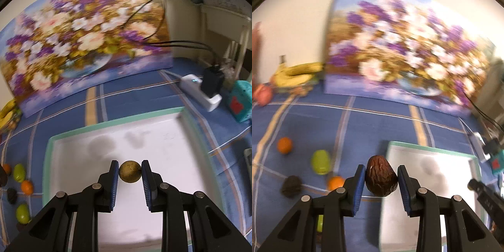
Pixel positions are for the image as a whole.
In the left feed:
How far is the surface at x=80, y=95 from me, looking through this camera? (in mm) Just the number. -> 343
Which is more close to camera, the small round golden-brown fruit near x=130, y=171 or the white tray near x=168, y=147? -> small round golden-brown fruit
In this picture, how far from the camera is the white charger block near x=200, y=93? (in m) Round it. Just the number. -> 0.24
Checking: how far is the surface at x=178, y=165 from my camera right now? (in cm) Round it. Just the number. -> 18
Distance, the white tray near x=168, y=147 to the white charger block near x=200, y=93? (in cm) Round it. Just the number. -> 16
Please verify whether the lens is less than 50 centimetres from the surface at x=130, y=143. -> yes
